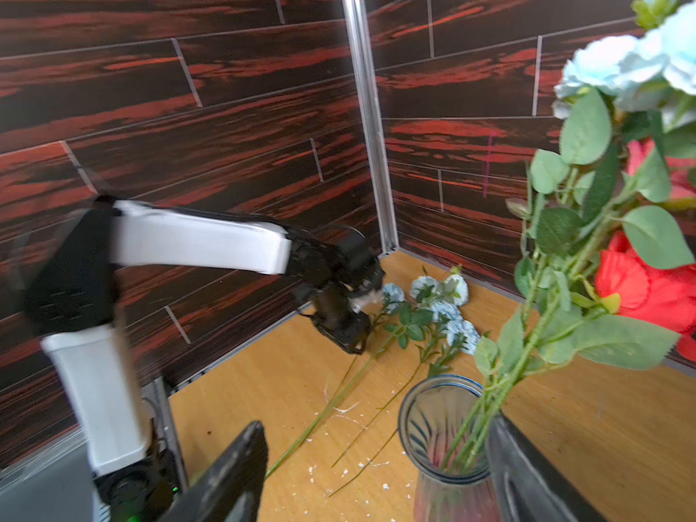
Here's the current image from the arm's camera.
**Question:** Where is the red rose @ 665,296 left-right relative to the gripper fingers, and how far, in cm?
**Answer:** Just about 18.4cm to the right.

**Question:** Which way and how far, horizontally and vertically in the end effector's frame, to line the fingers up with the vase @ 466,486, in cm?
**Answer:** Move the gripper 7.7cm to the right and 17.7cm down.

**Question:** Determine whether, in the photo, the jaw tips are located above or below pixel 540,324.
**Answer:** In the photo, the jaw tips are below pixel 540,324.

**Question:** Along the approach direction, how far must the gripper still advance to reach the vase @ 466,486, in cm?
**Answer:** About 8.4cm.

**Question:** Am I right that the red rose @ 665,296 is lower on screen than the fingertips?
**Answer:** No.

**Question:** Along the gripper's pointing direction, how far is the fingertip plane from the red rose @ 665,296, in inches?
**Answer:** 4.0in forward.

